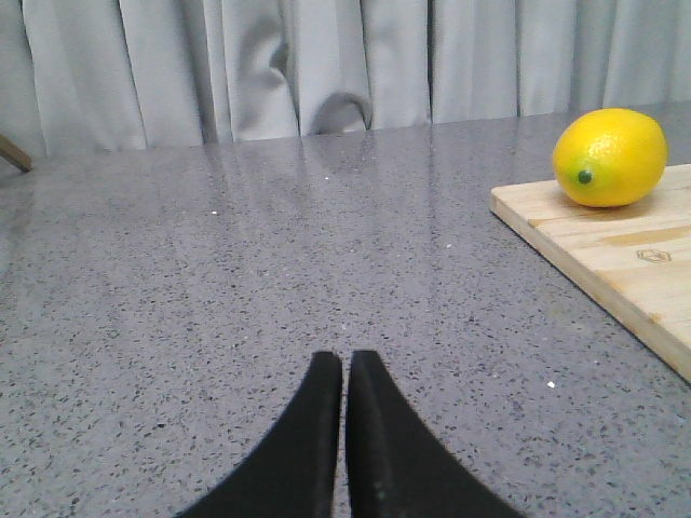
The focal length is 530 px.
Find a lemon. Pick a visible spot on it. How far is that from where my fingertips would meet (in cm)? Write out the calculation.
Where the fingertips would meet: pixel (344, 388), depth ≈ 11.6 cm
Lemon: pixel (610, 157), depth ≈ 32.4 cm
Forward = object depth - fingertip depth = 32.4 - 11.6 = 20.8 cm
Right of the fingertips ≈ 16.0 cm
Down from the fingertips ≈ -8.1 cm
Total distance = √(forward² + right² + down²) = √(20.8² + 16.0² + (-8.1)²) = 27.5 cm
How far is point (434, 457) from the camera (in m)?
0.075
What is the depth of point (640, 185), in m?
0.331
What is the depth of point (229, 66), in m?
0.669
